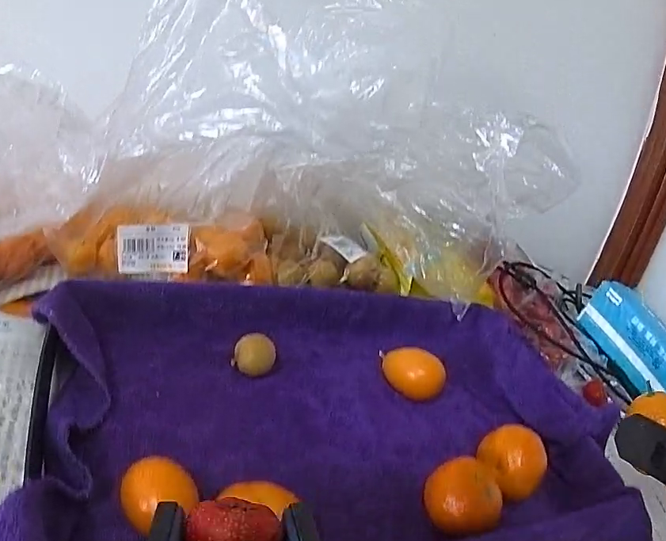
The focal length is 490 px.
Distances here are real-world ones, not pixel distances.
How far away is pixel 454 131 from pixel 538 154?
0.08 m

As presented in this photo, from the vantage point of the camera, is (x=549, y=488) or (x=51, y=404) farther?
(x=549, y=488)

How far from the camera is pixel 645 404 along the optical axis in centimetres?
16.4

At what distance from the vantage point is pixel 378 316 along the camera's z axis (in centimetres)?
35.9

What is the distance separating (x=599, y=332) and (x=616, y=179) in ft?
1.03

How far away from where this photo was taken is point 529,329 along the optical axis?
415mm

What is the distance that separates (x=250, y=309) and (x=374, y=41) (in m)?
0.22

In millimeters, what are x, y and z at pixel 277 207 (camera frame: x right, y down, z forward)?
(-40, -48, 367)

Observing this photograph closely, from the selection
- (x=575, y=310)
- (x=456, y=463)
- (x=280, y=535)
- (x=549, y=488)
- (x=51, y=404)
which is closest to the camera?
(x=280, y=535)

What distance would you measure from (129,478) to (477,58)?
20.32 inches

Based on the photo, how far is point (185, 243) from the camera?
352 millimetres

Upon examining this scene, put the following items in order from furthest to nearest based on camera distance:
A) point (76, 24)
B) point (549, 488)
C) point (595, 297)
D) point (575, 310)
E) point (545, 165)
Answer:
point (575, 310)
point (595, 297)
point (76, 24)
point (545, 165)
point (549, 488)

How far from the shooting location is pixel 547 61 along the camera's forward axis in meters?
0.52

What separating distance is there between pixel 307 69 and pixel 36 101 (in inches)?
5.48

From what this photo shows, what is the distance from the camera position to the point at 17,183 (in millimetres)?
223

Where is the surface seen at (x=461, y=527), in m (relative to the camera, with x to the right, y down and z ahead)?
(0.067, 0.117, 0.205)

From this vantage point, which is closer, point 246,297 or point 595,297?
point 246,297

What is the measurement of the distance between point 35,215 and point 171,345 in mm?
118

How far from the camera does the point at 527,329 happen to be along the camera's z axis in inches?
16.43

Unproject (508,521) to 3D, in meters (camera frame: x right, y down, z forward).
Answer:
(0.105, 0.131, 0.235)

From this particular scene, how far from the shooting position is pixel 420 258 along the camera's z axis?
14.75 inches

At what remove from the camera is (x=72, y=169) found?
0.23m

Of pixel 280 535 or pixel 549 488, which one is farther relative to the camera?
pixel 549 488
